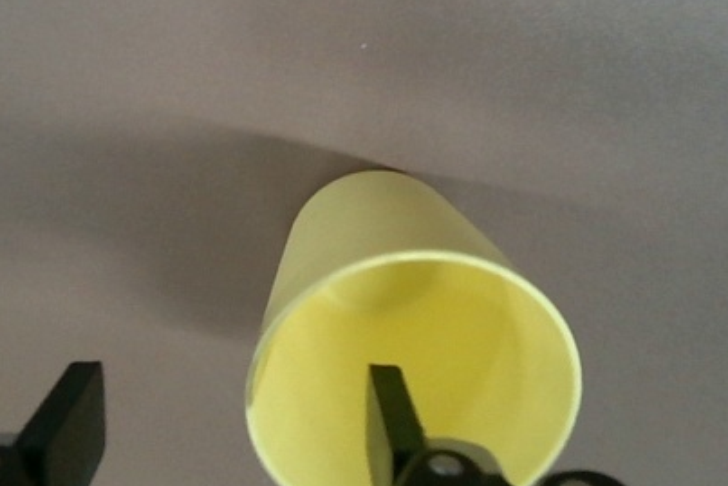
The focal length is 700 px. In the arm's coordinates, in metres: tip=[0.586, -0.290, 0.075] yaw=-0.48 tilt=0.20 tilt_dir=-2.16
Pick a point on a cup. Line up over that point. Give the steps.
Cup: pixel (389, 279)
Where the gripper would land: (251, 272)
Offset right in the image ≈ 0.047 m
Offset up in the image ≈ -0.001 m
Image right, in the arm's axes = (cos(yaw), sin(yaw)) = (cos(-0.48), sin(-0.48)) = (0.887, -0.462)
Image up, in the arm's axes = (-sin(yaw), cos(yaw)) = (0.462, 0.887)
Move = offset right * image right + offset up * image up = 0.047 * (0.887, -0.462) + (-0.001) * (0.462, 0.887) = (0.041, -0.023) m
New position = tip + move = (0.586, -0.290) + (0.041, -0.023) = (0.627, -0.313) m
Distance to move = sqrt(0.041^2 + (-0.023)^2) = 0.047 m
Lined up already (within 0.02 m)? 0.047 >= 0.02, so no
